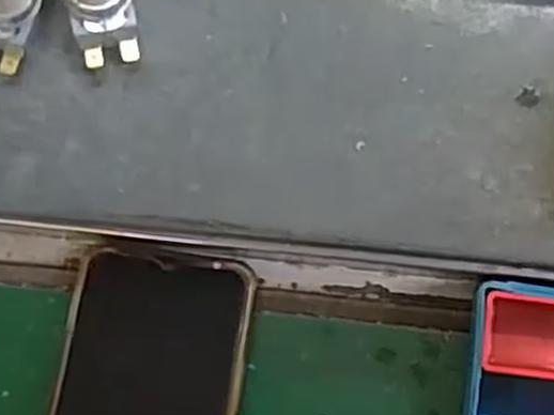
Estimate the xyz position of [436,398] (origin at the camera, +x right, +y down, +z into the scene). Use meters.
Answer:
(0.069, 0.082, 0.347)

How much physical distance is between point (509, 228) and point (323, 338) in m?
0.095

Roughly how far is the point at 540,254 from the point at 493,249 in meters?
0.019

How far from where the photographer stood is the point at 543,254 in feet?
1.057

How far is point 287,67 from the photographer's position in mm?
351

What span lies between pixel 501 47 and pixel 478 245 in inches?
3.42

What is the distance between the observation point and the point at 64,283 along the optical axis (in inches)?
14.72

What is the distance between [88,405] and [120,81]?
0.139 meters

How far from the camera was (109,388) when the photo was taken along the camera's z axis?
1.171ft

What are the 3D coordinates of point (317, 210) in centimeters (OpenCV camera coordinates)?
(1.7, 0.1, 33.9)

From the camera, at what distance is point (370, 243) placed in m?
0.338

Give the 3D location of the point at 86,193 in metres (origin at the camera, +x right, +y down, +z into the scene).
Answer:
(-0.080, -0.007, 0.351)

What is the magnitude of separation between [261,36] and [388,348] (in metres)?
0.148

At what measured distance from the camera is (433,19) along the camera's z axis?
345 mm

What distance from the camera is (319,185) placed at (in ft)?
1.114

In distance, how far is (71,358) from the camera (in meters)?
0.356

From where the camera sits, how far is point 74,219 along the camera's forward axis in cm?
35.0

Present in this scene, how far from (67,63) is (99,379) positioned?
137mm
